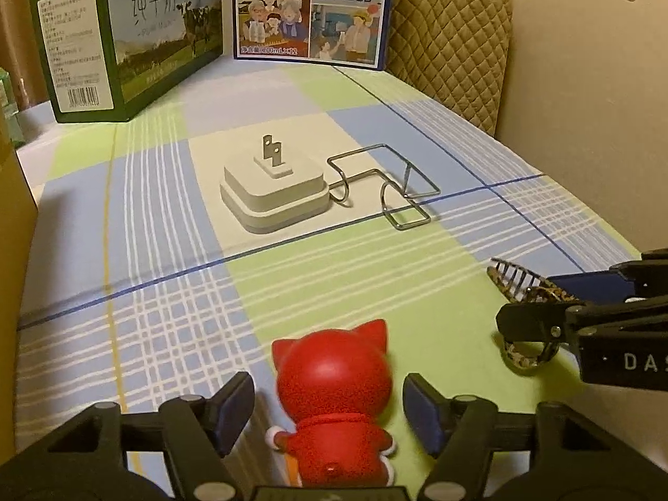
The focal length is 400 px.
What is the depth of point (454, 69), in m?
0.670
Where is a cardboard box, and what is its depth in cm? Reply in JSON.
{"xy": [125, 23], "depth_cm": 30.3}
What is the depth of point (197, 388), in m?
0.174
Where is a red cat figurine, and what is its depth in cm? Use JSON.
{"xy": [333, 381], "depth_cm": 12.9}
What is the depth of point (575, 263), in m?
0.250
